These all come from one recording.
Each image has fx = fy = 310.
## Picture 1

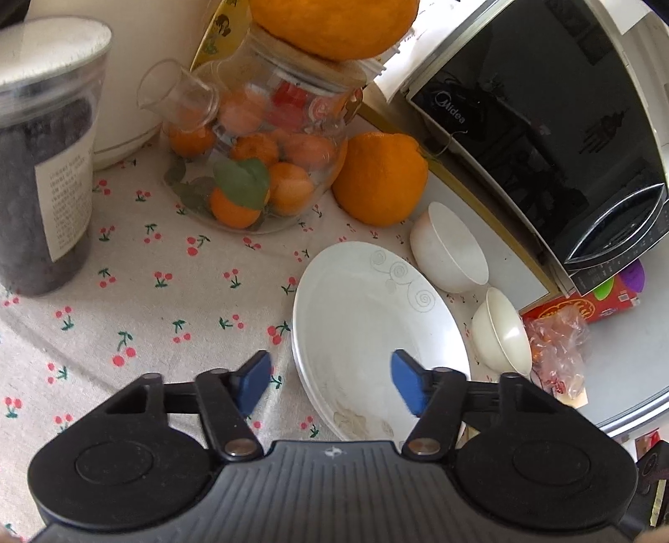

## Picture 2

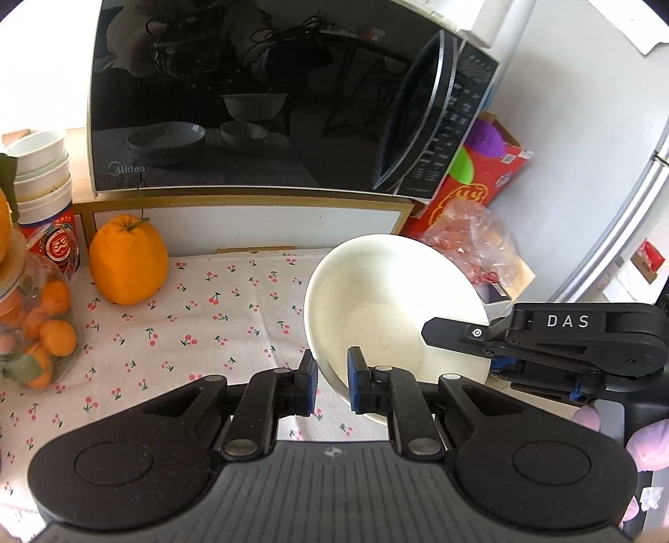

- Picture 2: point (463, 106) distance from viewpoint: 326 millimeters
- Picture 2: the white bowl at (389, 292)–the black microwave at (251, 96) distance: 222 millimeters
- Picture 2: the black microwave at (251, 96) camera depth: 251 millimeters
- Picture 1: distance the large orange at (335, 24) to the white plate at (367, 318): 206 millimeters
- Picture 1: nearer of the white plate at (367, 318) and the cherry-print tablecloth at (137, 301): the cherry-print tablecloth
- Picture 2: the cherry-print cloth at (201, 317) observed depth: 328 millimeters
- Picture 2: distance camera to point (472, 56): 270 millimeters
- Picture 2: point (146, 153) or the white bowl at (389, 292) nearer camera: the white bowl at (389, 292)
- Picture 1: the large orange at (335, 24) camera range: 104 millimeters
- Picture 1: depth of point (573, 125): 232 millimeters
